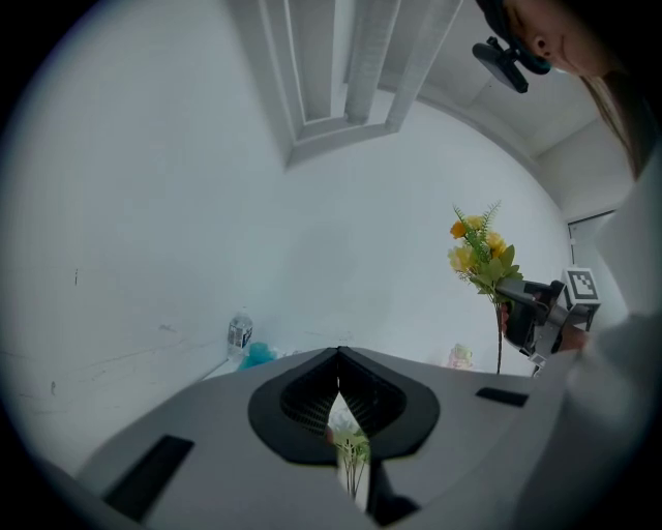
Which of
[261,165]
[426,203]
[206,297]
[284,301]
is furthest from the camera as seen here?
[426,203]

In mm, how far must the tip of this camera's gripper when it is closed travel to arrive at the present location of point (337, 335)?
537

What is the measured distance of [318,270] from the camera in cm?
62.1

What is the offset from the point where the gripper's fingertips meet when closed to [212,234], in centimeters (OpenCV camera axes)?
(-31.1, -13.5, 21.8)

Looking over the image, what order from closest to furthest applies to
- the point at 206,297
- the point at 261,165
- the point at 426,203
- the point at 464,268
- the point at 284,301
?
the point at 464,268, the point at 206,297, the point at 261,165, the point at 284,301, the point at 426,203

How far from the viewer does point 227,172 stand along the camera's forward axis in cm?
31.9

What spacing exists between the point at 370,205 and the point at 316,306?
494mm

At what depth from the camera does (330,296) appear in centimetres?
61.3

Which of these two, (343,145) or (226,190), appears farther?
(343,145)

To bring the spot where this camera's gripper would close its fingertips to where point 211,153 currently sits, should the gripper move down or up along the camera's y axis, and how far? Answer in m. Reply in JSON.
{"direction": "up", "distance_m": 0.307}

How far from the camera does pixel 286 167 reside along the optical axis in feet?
2.164

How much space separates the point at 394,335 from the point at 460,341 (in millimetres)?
383

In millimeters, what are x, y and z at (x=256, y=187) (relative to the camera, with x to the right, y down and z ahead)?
(-269, -274, 473)

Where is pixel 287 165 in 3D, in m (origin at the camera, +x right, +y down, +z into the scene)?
(-0.228, -0.496, 0.663)

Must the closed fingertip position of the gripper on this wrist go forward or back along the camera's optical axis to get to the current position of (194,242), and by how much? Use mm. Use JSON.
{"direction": "forward", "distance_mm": 166}

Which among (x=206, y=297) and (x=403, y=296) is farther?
(x=403, y=296)

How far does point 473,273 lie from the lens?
24.3 cm

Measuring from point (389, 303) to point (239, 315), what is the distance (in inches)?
22.60

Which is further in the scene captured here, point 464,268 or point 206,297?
point 206,297

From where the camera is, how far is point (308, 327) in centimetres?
59.8

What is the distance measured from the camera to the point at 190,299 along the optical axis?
0.921ft

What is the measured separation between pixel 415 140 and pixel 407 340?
108.4 cm

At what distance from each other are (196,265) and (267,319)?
37.7 cm

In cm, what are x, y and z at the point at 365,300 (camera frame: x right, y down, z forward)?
(12.7, 13.6, 61.5)

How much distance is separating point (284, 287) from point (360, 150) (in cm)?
75.9

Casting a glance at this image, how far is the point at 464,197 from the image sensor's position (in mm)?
684

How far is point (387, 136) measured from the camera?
70.4 centimetres
